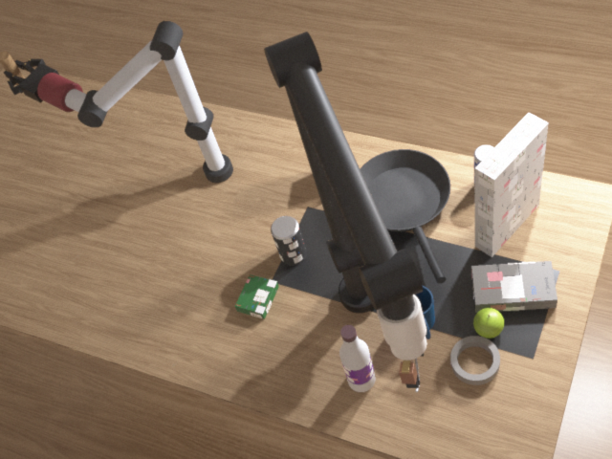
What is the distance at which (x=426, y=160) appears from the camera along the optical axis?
2072mm

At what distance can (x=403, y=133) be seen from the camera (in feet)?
10.80

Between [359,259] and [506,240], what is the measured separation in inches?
16.03

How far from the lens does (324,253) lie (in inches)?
79.14

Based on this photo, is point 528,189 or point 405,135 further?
point 405,135

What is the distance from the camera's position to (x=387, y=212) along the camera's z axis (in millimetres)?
2040

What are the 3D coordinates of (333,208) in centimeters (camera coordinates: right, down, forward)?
(5.4, -4.1, 165.1)

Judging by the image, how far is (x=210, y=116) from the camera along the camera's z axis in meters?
2.04

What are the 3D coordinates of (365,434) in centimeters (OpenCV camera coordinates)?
(12.5, 42.8, 175.0)

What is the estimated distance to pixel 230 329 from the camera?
194.0 cm

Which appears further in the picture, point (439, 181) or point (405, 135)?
point (405, 135)

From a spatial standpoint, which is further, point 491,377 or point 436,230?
point 436,230

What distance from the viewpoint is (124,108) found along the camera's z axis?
2.39 m

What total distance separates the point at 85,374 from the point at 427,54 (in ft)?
6.14

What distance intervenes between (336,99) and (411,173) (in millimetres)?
1418

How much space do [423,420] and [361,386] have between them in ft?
0.47

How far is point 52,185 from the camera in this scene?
2.28 metres
